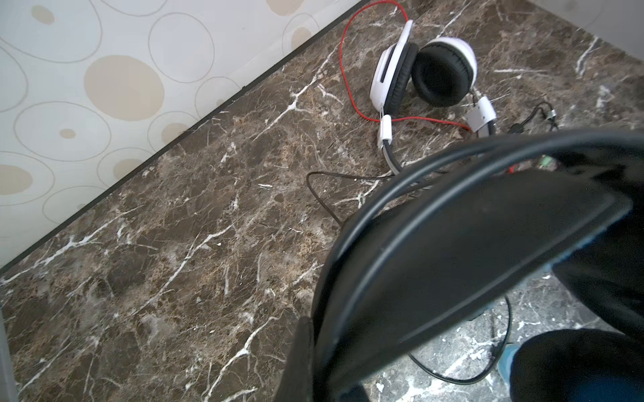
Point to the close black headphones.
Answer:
(453, 261)

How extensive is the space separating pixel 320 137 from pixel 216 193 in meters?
0.208

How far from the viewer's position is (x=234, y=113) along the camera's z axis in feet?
1.481

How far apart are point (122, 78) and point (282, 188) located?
299 millimetres

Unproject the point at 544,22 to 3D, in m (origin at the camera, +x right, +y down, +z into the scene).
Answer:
(0.431, -0.319, 0.430)

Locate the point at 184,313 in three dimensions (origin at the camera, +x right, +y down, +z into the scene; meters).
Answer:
(-0.208, 0.162, 0.347)

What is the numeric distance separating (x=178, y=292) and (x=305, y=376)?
0.380m

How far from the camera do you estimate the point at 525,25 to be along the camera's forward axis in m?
0.434

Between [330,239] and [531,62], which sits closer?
[330,239]

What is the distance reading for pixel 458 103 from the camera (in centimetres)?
36.4

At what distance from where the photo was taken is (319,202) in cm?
37.4

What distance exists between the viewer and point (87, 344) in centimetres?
35.0

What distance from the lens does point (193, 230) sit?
15.20 inches

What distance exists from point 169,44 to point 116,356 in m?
0.464

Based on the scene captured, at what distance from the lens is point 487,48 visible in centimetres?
42.9

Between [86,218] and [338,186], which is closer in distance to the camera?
[338,186]

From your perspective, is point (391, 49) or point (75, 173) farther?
point (75, 173)

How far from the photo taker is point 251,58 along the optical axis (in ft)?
1.540
